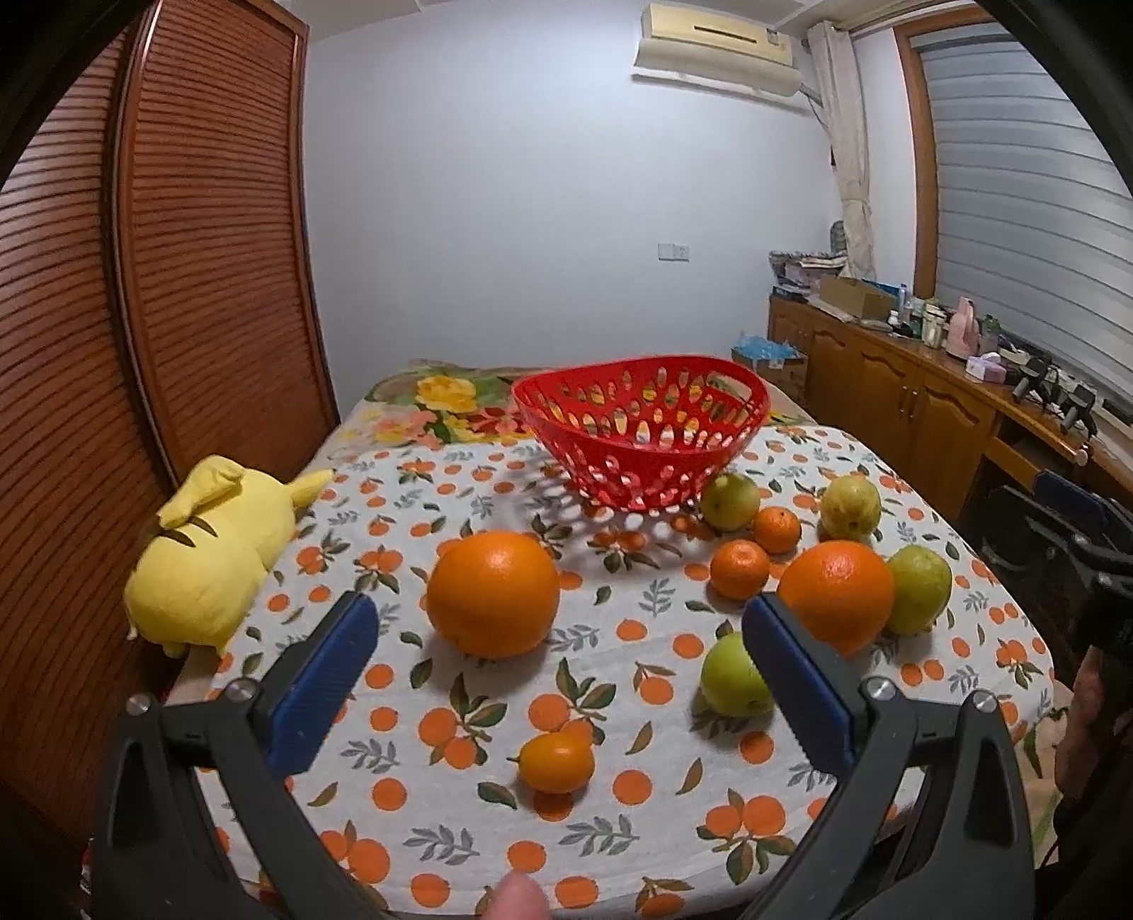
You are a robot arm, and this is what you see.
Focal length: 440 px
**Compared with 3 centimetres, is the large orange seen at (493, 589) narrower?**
no

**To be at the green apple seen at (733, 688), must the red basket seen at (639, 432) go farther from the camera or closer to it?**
closer

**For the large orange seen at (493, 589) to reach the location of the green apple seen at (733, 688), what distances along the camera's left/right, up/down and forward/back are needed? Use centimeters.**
right by 12.6 centimetres, down by 4.8 centimetres, back by 3.8 centimetres

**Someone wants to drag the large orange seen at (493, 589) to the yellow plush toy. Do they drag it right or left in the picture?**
left

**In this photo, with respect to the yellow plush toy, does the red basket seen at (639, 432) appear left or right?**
right

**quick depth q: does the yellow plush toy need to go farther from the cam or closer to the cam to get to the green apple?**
closer

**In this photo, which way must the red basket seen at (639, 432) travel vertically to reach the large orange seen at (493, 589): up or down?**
down

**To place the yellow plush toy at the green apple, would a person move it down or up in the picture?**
down

